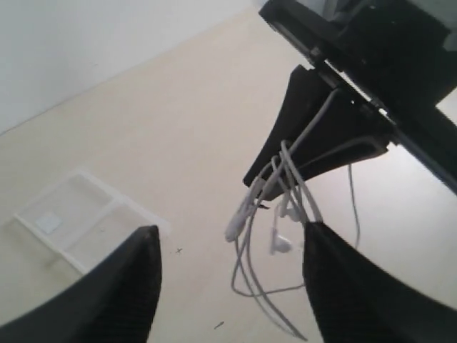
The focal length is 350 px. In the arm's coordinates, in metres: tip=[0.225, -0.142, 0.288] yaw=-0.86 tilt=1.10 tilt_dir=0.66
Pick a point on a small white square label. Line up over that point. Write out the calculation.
Small white square label: pixel (48, 221)
Going straight down, the gripper lands: below the picture
Error right in the picture: about -0.217 m
Error up in the picture: about 0.205 m
Picture right, in the arm's axes = (cos(yaw), sin(yaw)) = (cos(-0.86), sin(-0.86)) = (0.652, -0.758)
Picture up, in the arm's axes = (-sin(yaw), cos(yaw)) = (0.758, 0.652)
Move = error right * picture right + error up * picture up = -0.217 * (0.652, -0.758) + 0.205 * (0.758, 0.652) = (0.014, 0.298) m
Target = tip + move = (0.225, -0.142) + (0.014, 0.298) = (0.239, 0.156) m
Distance to move = sqrt(0.014^2 + 0.298^2) = 0.298 m
Already lined up (within 0.02 m)? 0.298 >= 0.02, so no
